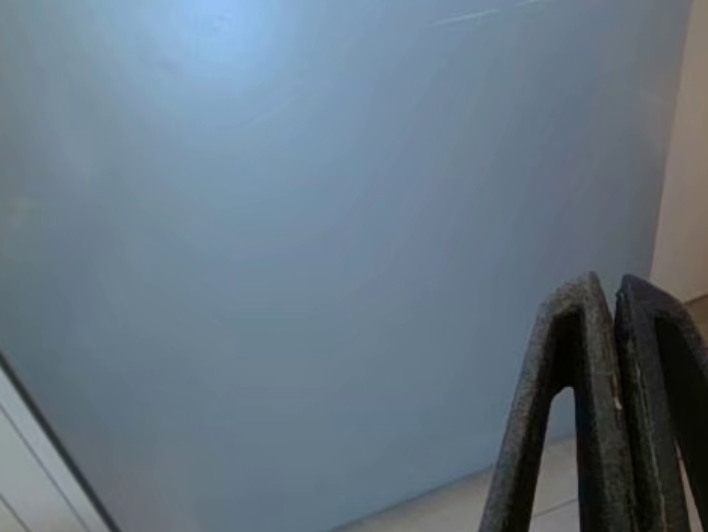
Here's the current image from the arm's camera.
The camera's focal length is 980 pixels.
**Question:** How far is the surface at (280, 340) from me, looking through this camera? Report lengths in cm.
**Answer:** The camera is 92.1 centimeters from the surface at (280, 340).

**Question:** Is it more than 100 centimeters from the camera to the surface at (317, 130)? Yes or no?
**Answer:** No.

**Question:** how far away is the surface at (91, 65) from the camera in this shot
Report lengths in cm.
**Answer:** The camera is 68.6 centimeters from the surface at (91, 65).

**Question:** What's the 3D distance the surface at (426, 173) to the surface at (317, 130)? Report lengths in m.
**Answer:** Around 0.110 meters.

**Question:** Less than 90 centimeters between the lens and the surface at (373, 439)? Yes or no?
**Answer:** No.

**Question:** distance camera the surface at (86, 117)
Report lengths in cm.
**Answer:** I'd say 71.0 centimeters.

